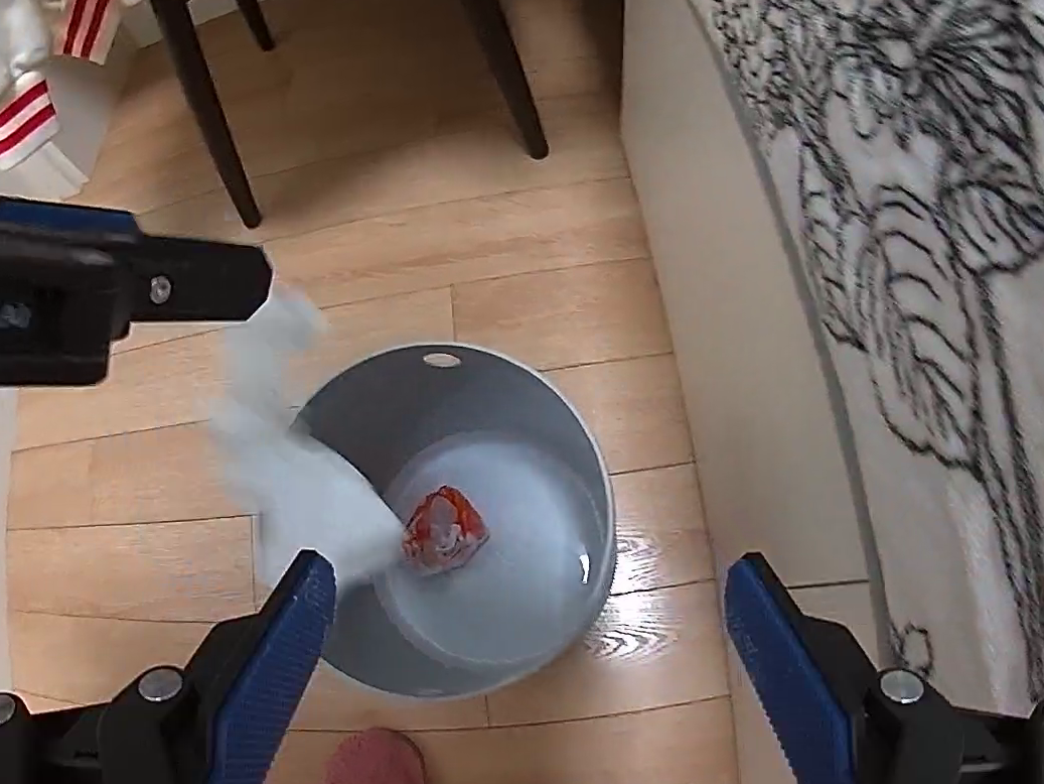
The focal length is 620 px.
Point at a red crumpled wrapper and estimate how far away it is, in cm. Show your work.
Pixel: (443, 532)
Opposite edges: (409, 564), (471, 502)
Size in pixels = √((471 − 409)² + (564 − 502)²) = 88 px
Actual size ≈ 8.4 cm
Distance = focal length × actual size ÷ size in pixels = 620 × 8.4 ÷ 88 = 59.2 cm
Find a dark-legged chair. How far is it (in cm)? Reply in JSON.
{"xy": [501, 46], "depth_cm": 60.3}
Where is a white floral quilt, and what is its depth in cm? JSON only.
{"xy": [1035, 157], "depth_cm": 9.0}
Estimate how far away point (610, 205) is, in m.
0.739
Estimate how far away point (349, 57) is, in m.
0.875
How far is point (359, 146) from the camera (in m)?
0.807
